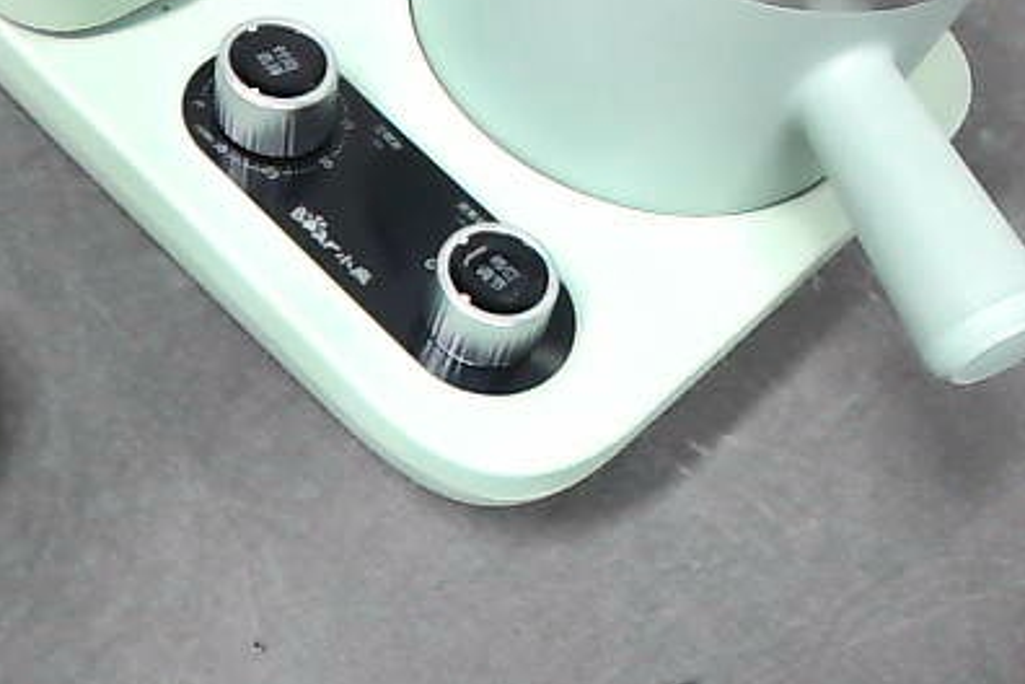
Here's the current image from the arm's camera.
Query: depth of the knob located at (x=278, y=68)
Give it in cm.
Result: 31.4cm.
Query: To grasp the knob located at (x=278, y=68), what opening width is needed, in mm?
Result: 32mm.
